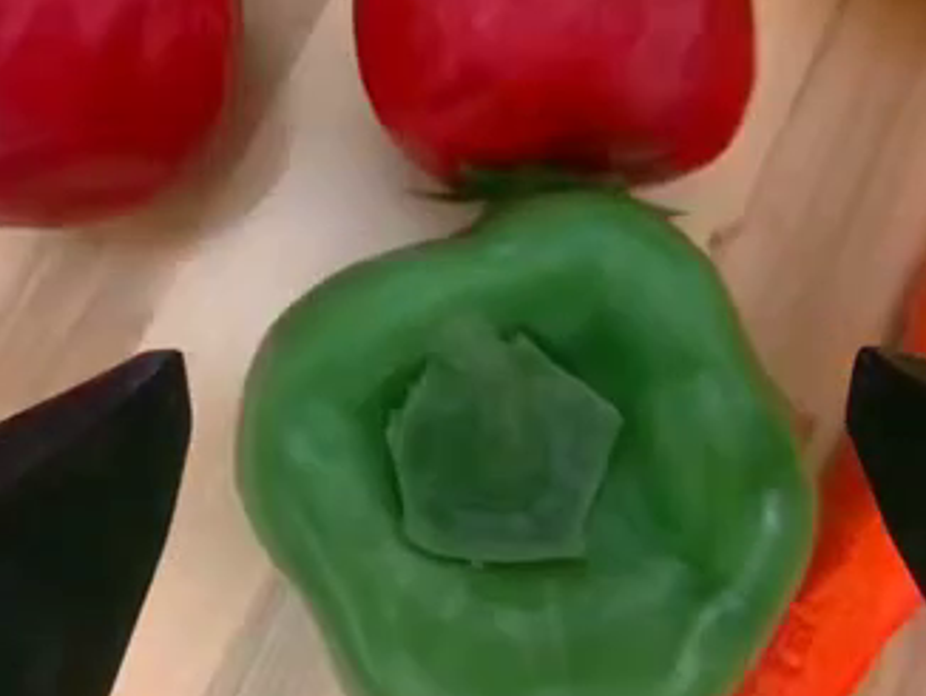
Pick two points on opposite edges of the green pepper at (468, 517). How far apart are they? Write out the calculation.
True size ≈ 6.5 cm
Edge pixels: (308, 598), (763, 370)
Size in pixels = √((763 - 308)² + (598 - 370)²) = 509 px
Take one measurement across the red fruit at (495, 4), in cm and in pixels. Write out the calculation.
True size ≈ 6.2 cm
Edge pixels: (356, 7), (747, 1)
Size in pixels = √((747 - 356)² + (7 - 1)²) = 391 px
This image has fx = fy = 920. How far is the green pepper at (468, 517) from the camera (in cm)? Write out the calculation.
Depth = focal length × true size / size in pixels = 920 × 6.5 / 509 = 11.7 cm
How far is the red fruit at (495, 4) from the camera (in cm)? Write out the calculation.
Depth = focal length × true size / size in pixels = 920 × 6.2 / 391 = 14.6 cm
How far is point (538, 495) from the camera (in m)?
0.115
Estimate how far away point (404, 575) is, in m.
0.114
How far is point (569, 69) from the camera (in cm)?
13.7
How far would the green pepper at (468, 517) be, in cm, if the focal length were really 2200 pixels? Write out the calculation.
Depth = focal length × true size / size in pixels = 2200 × 6.5 / 509 = 28.1 cm
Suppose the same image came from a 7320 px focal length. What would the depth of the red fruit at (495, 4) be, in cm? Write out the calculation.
Depth = focal length × true size / size in pixels = 7320 × 6.2 / 391 = 116.1 cm
